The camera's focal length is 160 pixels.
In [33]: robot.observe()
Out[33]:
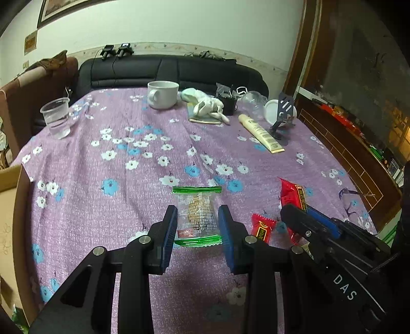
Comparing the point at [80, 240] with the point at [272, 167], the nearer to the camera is the point at [80, 240].
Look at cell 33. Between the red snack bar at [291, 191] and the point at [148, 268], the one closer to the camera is the point at [148, 268].
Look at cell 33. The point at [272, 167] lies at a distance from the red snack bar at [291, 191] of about 17.4 cm.
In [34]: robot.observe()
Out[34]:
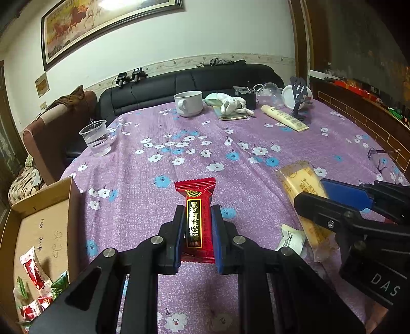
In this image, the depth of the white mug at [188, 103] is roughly 41.9 cm.
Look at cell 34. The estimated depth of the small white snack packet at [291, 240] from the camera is 12.7 cm.
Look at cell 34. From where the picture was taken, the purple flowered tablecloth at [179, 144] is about 32.4 cm away.
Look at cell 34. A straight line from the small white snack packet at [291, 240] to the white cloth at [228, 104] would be 36.8 cm long.
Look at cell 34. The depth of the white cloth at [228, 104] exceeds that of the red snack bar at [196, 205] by 28.6 cm.
